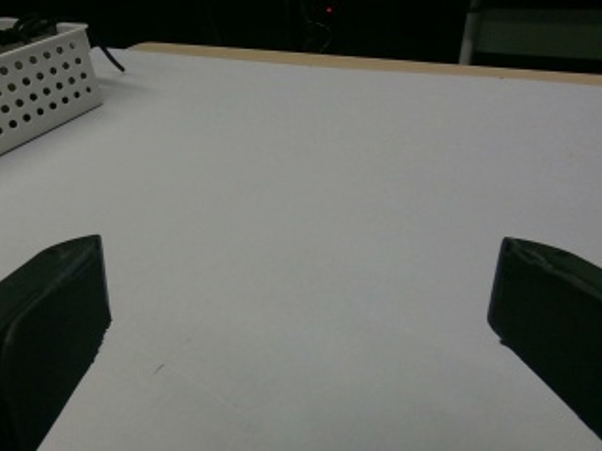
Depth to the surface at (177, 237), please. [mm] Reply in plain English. Its depth is about 254 mm.
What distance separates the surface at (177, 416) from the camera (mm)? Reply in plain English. Around 165 mm.
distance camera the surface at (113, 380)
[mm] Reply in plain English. Depth: 179 mm.
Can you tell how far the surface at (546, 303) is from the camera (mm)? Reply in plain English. About 79 mm.
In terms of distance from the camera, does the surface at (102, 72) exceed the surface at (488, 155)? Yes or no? Yes.
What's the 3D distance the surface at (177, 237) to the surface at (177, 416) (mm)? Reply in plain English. I'd say 118 mm.
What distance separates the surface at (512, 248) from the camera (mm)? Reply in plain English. It's about 85 mm away.
